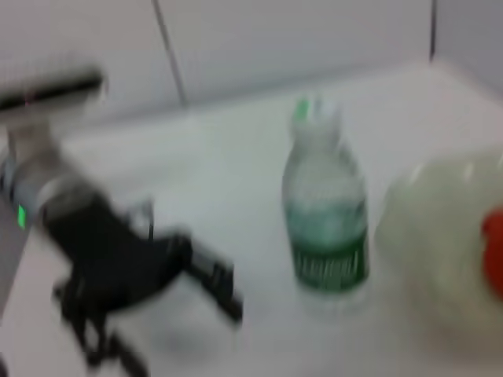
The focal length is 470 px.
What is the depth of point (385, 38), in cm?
75.3
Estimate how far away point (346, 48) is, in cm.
75.7
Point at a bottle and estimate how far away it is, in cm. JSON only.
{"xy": [324, 184], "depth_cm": 30.3}
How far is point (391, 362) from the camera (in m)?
0.342
